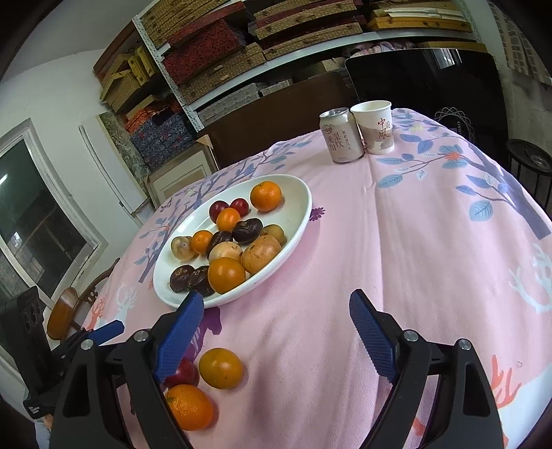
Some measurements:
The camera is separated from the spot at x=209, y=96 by 98.3 cm.
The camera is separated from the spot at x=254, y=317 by 19.9 cm.
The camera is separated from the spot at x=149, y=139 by 125.8 cm.
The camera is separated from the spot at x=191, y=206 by 50.5 cm.
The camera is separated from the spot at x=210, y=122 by 112.5 cm.
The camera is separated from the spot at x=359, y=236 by 21.4 cm.
